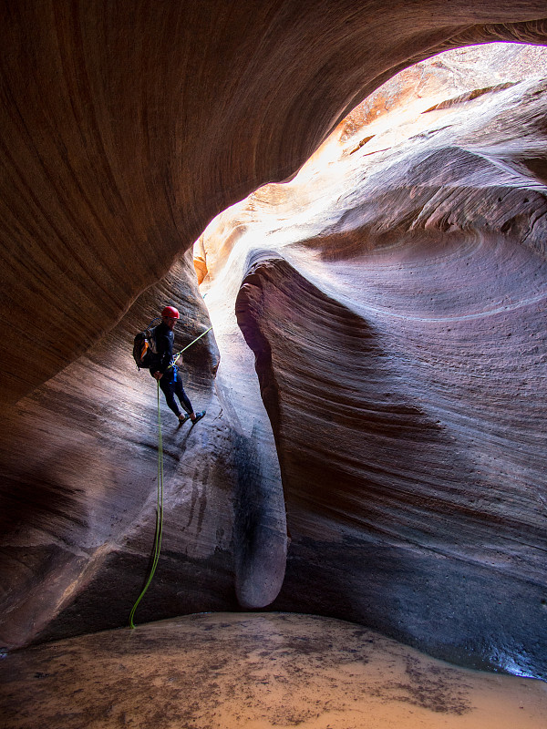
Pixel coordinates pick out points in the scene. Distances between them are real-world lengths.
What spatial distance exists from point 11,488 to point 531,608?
5688 mm

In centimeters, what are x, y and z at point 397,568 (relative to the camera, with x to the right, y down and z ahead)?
(127, 210, 420)

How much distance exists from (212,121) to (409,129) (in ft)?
34.5

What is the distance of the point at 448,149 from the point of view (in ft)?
20.8

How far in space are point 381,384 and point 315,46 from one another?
3564 millimetres

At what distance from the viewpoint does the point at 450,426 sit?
445 cm

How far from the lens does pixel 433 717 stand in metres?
2.39

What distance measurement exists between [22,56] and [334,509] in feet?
15.5

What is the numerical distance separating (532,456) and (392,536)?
1.63 meters

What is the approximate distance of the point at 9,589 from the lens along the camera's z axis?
4.60m

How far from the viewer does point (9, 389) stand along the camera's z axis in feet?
11.6

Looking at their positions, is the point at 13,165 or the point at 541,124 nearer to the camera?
the point at 13,165

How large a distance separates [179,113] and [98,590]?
15.3 feet

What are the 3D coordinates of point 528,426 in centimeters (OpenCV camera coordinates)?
(265, 64, 423)

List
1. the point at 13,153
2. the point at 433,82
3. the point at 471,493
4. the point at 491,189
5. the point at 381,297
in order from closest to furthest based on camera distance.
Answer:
the point at 13,153 < the point at 471,493 < the point at 491,189 < the point at 381,297 < the point at 433,82

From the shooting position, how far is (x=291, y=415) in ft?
16.6

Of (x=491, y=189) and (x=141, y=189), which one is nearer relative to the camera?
(x=141, y=189)

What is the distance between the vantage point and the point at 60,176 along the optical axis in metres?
2.58

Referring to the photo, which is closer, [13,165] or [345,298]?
[13,165]

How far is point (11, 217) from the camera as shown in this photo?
2.48 m

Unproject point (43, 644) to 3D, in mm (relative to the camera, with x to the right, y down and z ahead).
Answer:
(-2220, 2704, 3930)

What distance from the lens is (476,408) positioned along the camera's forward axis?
4566 millimetres

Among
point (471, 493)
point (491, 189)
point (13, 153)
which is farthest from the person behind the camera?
point (491, 189)
